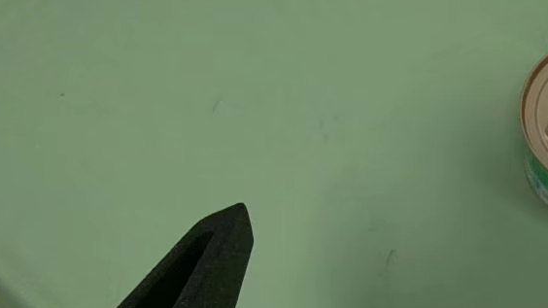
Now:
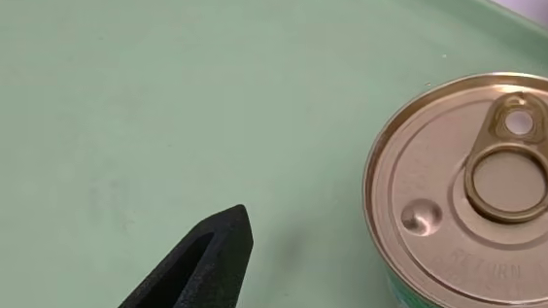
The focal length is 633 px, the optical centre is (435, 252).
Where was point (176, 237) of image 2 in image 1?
[378, 150]
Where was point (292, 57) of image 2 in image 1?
[442, 16]
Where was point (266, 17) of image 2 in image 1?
out of view
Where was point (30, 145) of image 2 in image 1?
[269, 89]
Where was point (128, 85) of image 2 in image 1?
[328, 42]
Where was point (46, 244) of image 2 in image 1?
[293, 157]
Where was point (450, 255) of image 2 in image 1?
out of view
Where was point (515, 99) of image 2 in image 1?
out of view
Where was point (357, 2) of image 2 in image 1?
out of view
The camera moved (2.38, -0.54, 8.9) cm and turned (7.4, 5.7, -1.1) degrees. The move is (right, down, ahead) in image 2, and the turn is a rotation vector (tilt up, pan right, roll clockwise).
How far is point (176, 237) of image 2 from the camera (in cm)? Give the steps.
Match in image 1: (378, 150)
Lens distortion: small
Corrected for the turn = (378, 150) rotated by (-7.4, -5.7, 1.1) degrees = (316, 230)
Shift in x = 316 - 176 = 140 px
Pixels from centre = 316 - 435 = -119 px
Depth = (focal length * move right - pixels from centre * move ahead) / shift = (633 * 2.38 - (-119) * 8.9) / 140 = (1506.54 - (-1059.1)) / 140 = 2565.64 / 140 = 18.3 cm
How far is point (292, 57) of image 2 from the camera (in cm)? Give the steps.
Match in image 1: (442, 16)
Lens distortion: small
Corrected for the turn = (442, 16) rotated by (-7.4, -5.7, 1.1) degrees = (383, 104)
Shift in x = 383 - 292 = 91 px
Pixels from centre = 383 - 435 = -52 px
Depth = (focal length * move right - pixels from centre * move ahead) / shift = (633 * 2.38 - (-52) * 8.9) / 91 = (1506.54 - (-462.8)) / 91 = 1969.34 / 91 = 21.6 cm
